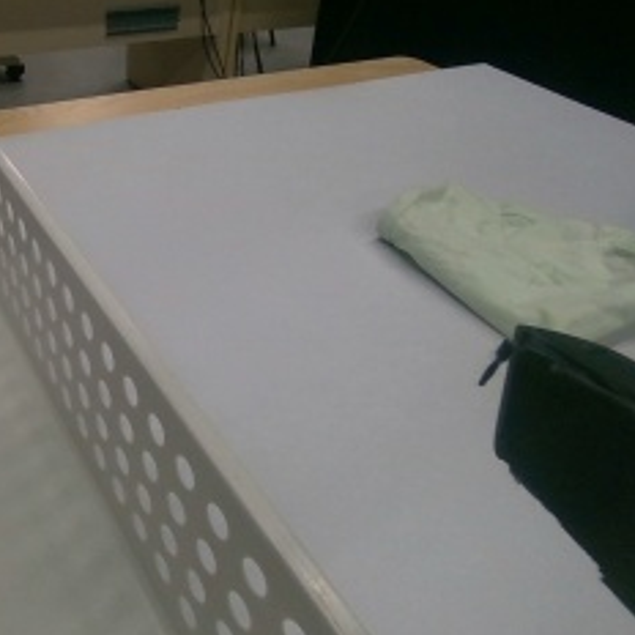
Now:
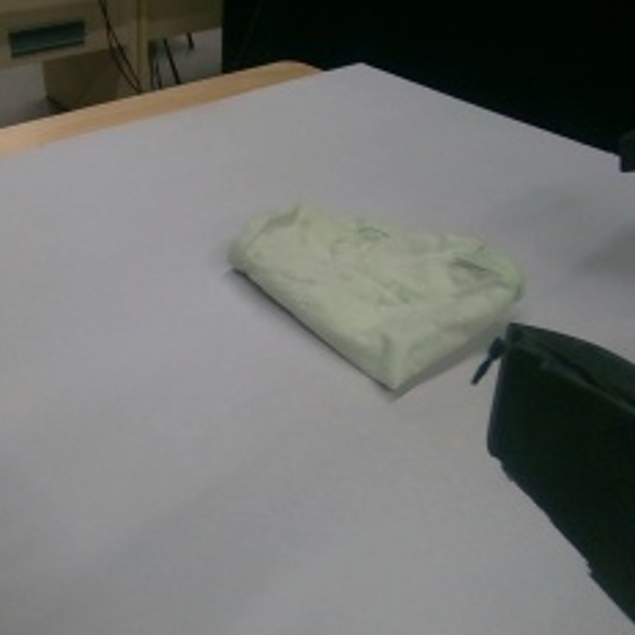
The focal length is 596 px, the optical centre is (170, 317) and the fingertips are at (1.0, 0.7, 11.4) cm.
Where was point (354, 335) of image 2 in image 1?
[510, 307]
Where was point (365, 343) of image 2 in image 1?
[521, 316]
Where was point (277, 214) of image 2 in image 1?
[428, 189]
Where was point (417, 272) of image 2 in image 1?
[570, 257]
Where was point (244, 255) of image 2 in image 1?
[396, 224]
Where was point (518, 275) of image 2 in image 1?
out of view
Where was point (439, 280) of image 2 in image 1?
[594, 266]
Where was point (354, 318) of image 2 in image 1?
[509, 292]
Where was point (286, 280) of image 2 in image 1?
[439, 250]
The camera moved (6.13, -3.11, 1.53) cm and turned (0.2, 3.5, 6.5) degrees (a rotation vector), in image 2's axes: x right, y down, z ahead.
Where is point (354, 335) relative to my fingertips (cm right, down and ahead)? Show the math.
Match in image 1: (510, 307)
Lens distortion: small
Without the rotation = (510, 307) rotated by (-0.2, -3.5, -6.5) degrees = (460, 274)
Parallax in x = 460 - 354 = 106 px
Pixels from centre = 460 - 170 = 290 px
Depth = (focal length * move right - pixels from centre * move ahead) / parallax = (596 * 6.13 - 290 * 1.53) / 106 = (3653.48 - 443.7) / 106 = 3209.78 / 106 = 30.3 cm
Right of the camera = (x - centre x) * depth / focal length = (354 - 170) * 30.3 / 596 = 9.4 cm
Down from the camera = (y - centre y) * depth / focal length = (335 - 317) * 30.3 / 596 = 0.9 cm
Offset = (right, down, depth) - fingertips = (9.4, 0.9, 30.3) - (1.0, 0.7, 11.4) = (8.4, 0.2, 18.9) cm
Is that point where the fingertips would close? no
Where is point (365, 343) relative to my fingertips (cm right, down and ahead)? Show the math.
Match in image 1: (521, 316)
Lens distortion: small
Without the rotation = (521, 316) rotated by (-0.2, -3.5, -6.5) degrees = (472, 282)
Parallax in x = 472 - 365 = 107 px
Pixels from centre = 472 - 170 = 302 px
Depth = (focal length * move right - pixels from centre * move ahead) / parallax = (596 * 6.13 - 302 * 1.53) / 107 = (3653.48 - 462.06) / 107 = 3191.42 / 107 = 29.8 cm
Right of the camera = (x - centre x) * depth / focal length = (365 - 170) * 29.8 / 596 = 9.8 cm
Down from the camera = (y - centre y) * depth / focal length = (343 - 317) * 29.8 / 596 = 1.3 cm
Offset = (right, down, depth) - fingertips = (9.8, 1.3, 29.8) - (1.0, 0.7, 11.4) = (8.8, 0.6, 18.4) cm
Is that point where the fingertips would close? no
